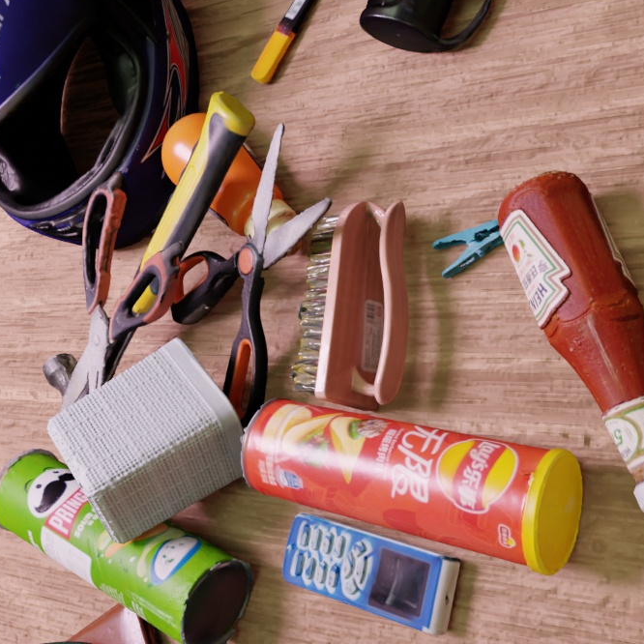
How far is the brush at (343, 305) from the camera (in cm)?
61.5
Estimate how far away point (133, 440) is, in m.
0.592
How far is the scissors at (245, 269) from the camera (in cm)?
65.5
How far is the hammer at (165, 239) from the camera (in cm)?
69.5
